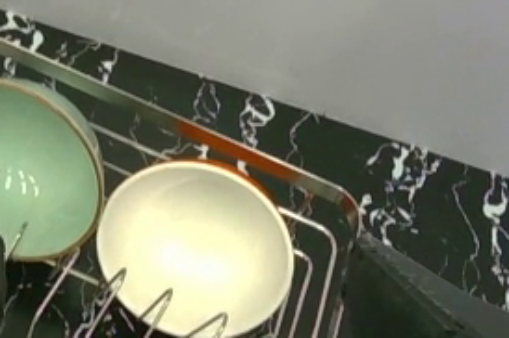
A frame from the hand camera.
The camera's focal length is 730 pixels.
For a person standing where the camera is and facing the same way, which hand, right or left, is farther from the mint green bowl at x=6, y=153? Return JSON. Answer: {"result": "right"}
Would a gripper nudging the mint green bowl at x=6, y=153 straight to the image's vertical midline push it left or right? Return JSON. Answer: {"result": "right"}
